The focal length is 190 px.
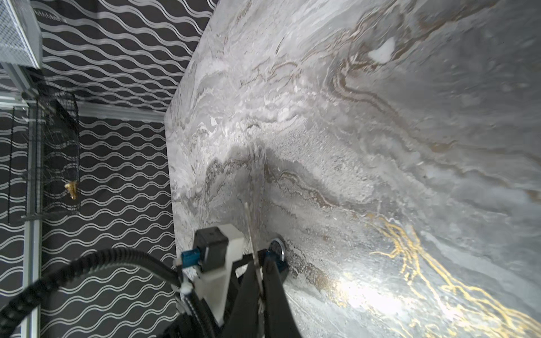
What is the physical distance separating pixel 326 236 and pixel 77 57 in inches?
30.39

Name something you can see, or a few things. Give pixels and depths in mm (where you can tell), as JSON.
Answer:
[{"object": "key", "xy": [250, 231]}, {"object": "held padlock", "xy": [276, 248], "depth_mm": 290}]

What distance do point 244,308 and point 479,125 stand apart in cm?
18.1

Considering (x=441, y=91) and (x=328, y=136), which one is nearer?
(x=441, y=91)

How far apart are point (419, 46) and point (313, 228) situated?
19.4 centimetres

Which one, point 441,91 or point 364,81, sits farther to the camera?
point 364,81

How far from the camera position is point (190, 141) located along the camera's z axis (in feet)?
1.892

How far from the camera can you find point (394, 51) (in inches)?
6.48

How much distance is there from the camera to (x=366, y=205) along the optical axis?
7.36 inches

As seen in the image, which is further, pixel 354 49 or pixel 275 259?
pixel 275 259

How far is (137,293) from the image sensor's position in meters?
0.698

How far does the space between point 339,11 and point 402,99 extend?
11.5 centimetres

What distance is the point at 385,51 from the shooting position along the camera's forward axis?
170 mm

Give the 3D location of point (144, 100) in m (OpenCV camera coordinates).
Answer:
(-0.478, -0.246, 0.775)

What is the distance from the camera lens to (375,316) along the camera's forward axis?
18.3 cm

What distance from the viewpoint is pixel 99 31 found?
0.485 m

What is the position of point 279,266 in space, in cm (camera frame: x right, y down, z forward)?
(2.6, 13.8, 27.2)

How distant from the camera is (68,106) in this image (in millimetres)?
646
